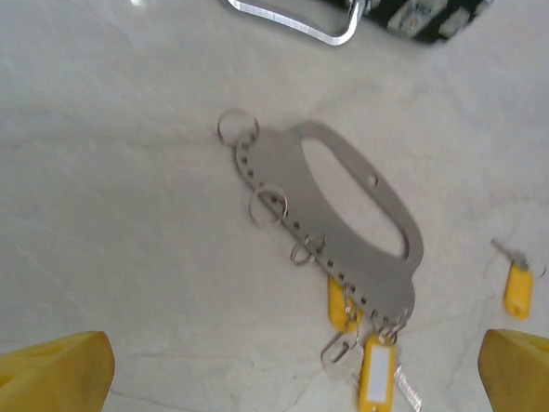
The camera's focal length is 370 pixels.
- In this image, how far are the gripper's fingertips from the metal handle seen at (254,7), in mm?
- ~226 mm
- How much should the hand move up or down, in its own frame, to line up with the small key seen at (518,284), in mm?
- 101 mm down
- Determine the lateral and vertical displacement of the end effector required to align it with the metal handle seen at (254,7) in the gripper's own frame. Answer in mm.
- 25 mm to the left / 89 mm up
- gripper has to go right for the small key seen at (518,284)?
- yep
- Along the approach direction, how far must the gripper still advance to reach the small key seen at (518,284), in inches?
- ~6.4 in
